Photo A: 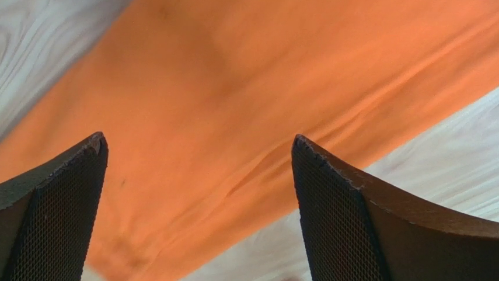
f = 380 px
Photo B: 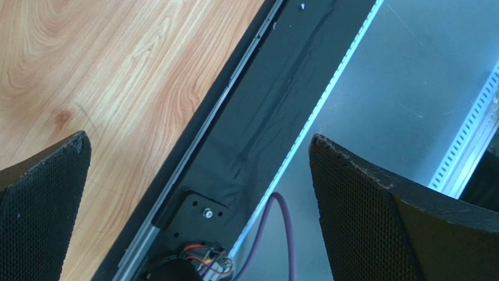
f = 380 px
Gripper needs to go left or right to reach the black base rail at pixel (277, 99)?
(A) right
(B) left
A
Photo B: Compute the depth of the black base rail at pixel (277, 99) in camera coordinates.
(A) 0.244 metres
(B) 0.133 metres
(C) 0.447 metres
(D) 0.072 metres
C
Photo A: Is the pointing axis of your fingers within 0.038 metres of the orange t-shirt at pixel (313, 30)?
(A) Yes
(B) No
B
